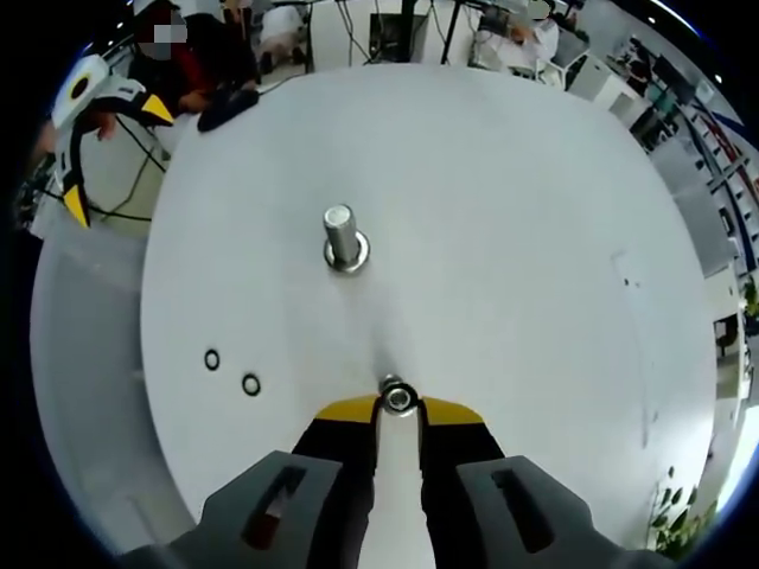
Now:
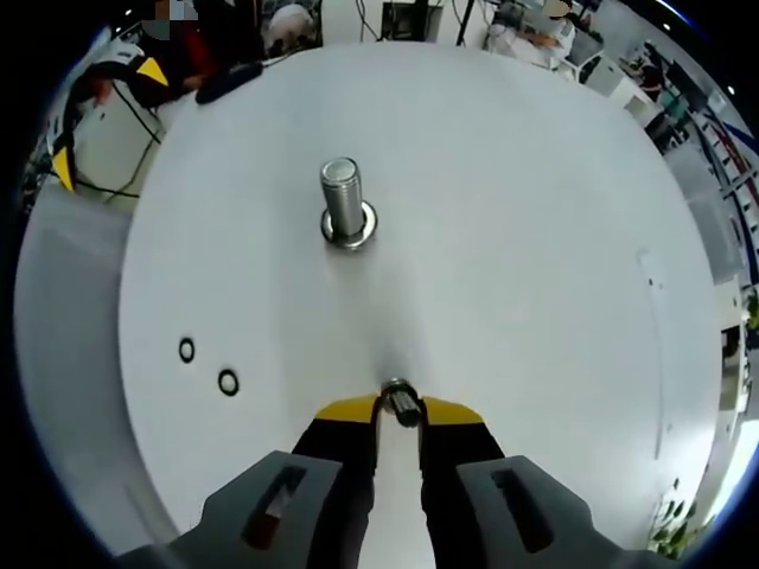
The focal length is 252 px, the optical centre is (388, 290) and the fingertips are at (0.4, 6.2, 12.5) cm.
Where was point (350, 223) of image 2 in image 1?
[347, 251]
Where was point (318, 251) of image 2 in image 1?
[321, 274]
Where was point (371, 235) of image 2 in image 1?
[366, 260]
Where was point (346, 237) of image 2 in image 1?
[345, 262]
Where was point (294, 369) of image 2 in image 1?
[307, 372]
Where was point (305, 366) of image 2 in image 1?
[315, 370]
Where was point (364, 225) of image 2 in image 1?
[359, 252]
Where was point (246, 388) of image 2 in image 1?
[267, 389]
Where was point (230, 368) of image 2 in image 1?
[253, 372]
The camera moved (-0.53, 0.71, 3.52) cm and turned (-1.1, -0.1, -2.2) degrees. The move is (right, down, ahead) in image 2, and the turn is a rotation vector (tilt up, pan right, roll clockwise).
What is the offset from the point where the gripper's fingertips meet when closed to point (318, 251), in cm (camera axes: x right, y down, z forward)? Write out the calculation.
Match in image 1: (321, 274)
Lens distortion: small
Corrected for the turn = (321, 274) rotated by (1.1, 0.1, 2.2) degrees = (322, 267)
Parallax in y = 267 − 251 = 16 px
Pixels from centre = 267 − 290 = -23 px
Depth = (focal length × move down − pixels from centre × move ahead) ÷ parallax = (252 × 0.71 − (-23) × 3.52) ÷ 16 = (178.92 − (-80.96)) ÷ 16 = 259.88 ÷ 16 = 16.2 cm
Right of the camera = (x − centre x) × depth ÷ focal length = (318 − 388) × 16.2 ÷ 252 = -4.5 cm
Down from the camera = (y − centre y) × depth ÷ focal length = (251 − 290) × 16.2 ÷ 252 = -2.5 cm
Offset = (right, down, depth) − fingertips = (-4.5, -2.5, 16.2) − (0.4, 6.2, 12.5) = (-4.9, -8.7, 3.7) cm
Between the fingers? no
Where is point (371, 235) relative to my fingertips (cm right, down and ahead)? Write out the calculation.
Match in image 1: (366, 260)
Lens distortion: small
Corrected for the turn = (366, 260) rotated by (1.1, 0.1, 2.2) degrees = (368, 254)
Parallax in y = 254 − 235 = 19 px
Pixels from centre = 254 − 290 = -36 px
Depth = (focal length × move down − pixels from centre × move ahead) ÷ parallax = (252 × 0.71 − (-36) × 3.52) ÷ 19 = (178.92 − (-126.72)) ÷ 19 = 305.64 ÷ 19 = 16.1 cm
Right of the camera = (x − centre x) × depth ÷ focal length = (371 − 388) × 16.1 ÷ 252 = -1.1 cm
Down from the camera = (y − centre y) × depth ÷ focal length = (235 − 290) × 16.1 ÷ 252 = -3.5 cm
Offset = (right, down, depth) − fingertips = (-1.1, -3.5, 16.1) − (0.4, 6.2, 12.5) = (-1.5, -9.7, 3.6) cm
Between the fingers? no
